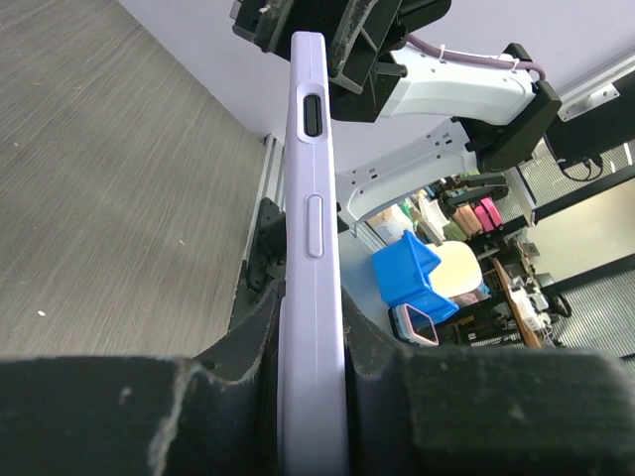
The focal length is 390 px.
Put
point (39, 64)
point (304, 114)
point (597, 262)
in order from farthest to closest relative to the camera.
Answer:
point (597, 262), point (39, 64), point (304, 114)

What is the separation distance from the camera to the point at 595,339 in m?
3.829

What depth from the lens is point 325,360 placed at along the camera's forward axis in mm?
74

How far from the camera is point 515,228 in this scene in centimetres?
454.3

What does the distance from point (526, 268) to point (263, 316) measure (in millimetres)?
4790

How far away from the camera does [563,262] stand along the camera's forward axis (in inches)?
178.86

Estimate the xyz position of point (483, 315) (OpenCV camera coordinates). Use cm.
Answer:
(160.1, 73.4, 376.1)

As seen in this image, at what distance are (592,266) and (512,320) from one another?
166.9cm

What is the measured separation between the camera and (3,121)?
0.373m

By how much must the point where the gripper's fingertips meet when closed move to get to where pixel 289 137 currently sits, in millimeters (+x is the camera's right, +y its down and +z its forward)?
(-5, -47, -39)

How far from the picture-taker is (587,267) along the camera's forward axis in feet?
14.359

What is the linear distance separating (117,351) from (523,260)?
469.5 cm

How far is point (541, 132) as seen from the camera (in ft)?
1.466

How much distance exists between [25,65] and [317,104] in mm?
467

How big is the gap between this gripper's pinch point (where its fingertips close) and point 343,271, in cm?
67.0

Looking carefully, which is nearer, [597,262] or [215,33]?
[215,33]

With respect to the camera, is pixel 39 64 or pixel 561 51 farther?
pixel 561 51

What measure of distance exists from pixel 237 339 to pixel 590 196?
558.9 centimetres

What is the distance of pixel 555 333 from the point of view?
361.2 centimetres

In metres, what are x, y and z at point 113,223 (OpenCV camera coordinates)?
(-0.223, -0.018, 0.421)

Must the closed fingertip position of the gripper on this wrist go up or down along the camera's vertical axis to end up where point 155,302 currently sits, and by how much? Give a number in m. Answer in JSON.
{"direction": "down", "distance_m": 0.050}

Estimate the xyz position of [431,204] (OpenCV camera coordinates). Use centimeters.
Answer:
(44.7, -14.1, 154.8)

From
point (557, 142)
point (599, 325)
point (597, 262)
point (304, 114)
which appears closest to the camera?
point (304, 114)

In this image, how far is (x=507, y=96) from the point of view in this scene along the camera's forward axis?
1.319 ft

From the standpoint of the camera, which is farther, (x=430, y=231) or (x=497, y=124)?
(x=430, y=231)

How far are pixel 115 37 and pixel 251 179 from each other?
0.960 ft

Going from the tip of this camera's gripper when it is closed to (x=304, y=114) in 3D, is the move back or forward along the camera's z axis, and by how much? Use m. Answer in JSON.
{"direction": "back", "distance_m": 0.035}
